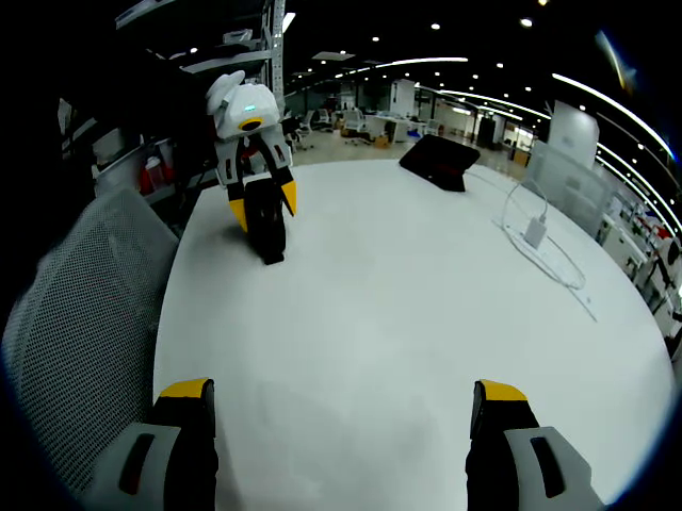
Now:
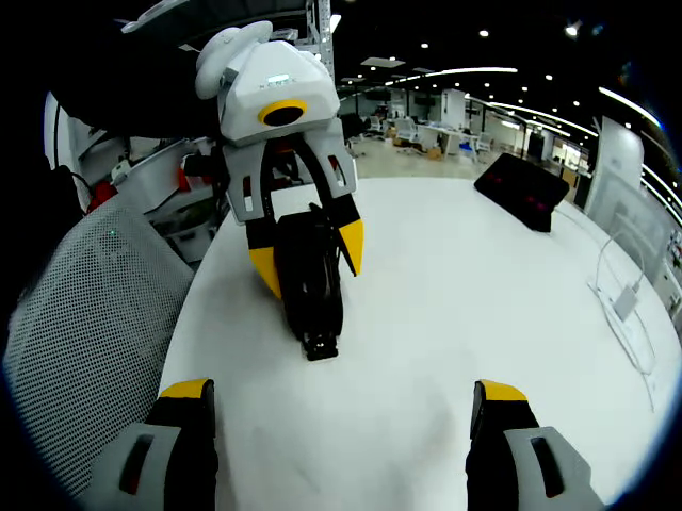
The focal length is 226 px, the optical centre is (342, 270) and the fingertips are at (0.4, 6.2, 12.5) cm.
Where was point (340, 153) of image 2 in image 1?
[281, 143]
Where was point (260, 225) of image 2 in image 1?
[235, 187]
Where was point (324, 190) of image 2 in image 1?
[272, 165]
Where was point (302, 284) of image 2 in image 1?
[260, 211]
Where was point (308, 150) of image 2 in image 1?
[262, 142]
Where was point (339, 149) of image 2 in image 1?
[280, 141]
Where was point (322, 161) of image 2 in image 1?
[270, 148]
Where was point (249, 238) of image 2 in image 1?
[229, 195]
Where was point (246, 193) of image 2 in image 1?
[227, 169]
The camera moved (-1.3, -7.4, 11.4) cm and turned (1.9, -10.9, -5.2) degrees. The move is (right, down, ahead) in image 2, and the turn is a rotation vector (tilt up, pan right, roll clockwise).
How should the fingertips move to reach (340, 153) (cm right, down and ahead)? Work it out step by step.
Same point in image 1: (281, 143)
Lens distortion: too large to triangulate
Depth by eye ≈ 15.8 cm
Right of the camera ≈ -0.1 cm
Down from the camera ≈ -9.0 cm
Offset = (right, down, depth) - fingertips = (-0.1, -9.0, 15.8) - (0.4, 6.2, 12.5) = (-0.5, -15.2, 3.3) cm
Is that point where the fingertips would close? no
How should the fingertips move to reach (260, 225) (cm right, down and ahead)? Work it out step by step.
Same point in image 1: (235, 187)
Lens distortion: too large to triangulate
Depth by eye ≈ 16.6 cm
Right of the camera ≈ -6.4 cm
Down from the camera ≈ -3.5 cm
Offset = (right, down, depth) - fingertips = (-6.4, -3.5, 16.6) - (0.4, 6.2, 12.5) = (-6.8, -9.7, 4.1) cm
Is that point where the fingertips would close? no
